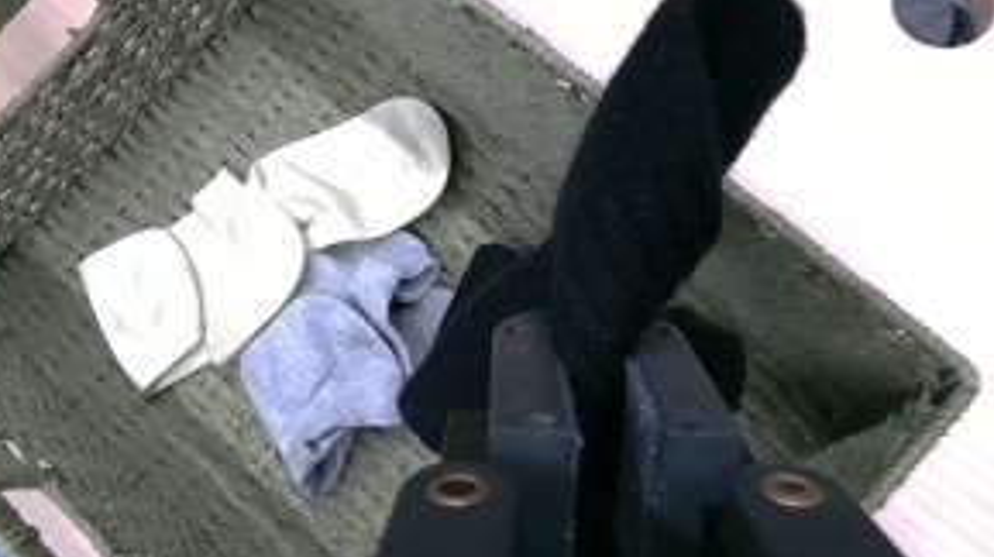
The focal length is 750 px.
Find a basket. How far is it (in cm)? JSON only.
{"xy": [276, 18], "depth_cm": 40.4}
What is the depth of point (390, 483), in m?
0.358
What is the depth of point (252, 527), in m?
0.362
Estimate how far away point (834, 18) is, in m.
0.373
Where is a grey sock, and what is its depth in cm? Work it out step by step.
Pixel: (331, 359)
Edge pixels: (279, 447), (422, 244)
Span in the image = √((422 − 279)² + (447 − 244)²) = 248 px
True span ≈ 11.5 cm
Distance from the camera = focal length × true span / span in the image = 750 × 11.5 / 248 = 34.8 cm
